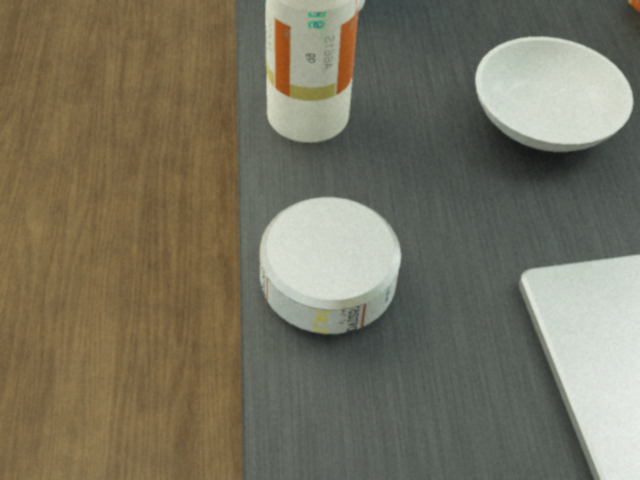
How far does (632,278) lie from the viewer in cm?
55.1

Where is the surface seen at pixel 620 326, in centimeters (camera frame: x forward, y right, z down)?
(52.9, 18.1, 5.2)

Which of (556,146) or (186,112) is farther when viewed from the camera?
(186,112)

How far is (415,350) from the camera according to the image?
52.7 centimetres

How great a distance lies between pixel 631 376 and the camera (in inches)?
19.99

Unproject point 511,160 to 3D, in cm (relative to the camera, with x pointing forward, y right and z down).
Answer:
(62.6, 13.7, -5.7)

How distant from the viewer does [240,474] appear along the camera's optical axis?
129.1 centimetres

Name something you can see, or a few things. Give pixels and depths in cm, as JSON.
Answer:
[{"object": "bowl", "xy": [553, 93], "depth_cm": 66.6}]

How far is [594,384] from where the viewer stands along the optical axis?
19.83 inches

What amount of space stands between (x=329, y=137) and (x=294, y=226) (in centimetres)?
11.8

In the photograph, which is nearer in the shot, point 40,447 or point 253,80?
point 253,80

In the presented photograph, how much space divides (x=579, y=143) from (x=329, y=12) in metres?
0.194

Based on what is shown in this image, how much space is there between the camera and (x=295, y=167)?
614mm

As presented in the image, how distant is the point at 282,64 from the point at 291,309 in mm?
170

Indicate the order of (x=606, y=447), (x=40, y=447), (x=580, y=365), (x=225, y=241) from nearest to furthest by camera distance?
1. (x=606, y=447)
2. (x=580, y=365)
3. (x=40, y=447)
4. (x=225, y=241)

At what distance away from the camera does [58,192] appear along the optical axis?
63.40 inches

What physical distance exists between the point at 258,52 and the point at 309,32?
143 millimetres

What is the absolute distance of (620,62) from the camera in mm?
697
